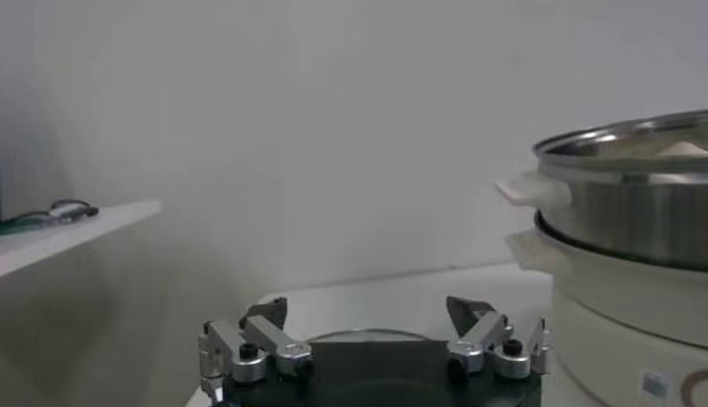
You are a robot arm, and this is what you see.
Estimate how far from the lens the steamer is. Give it in centimetres. 26.3 cm.
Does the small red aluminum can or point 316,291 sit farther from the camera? This photo doesn't show any small red aluminum can.
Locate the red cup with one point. The camera can't see the red cup from here.
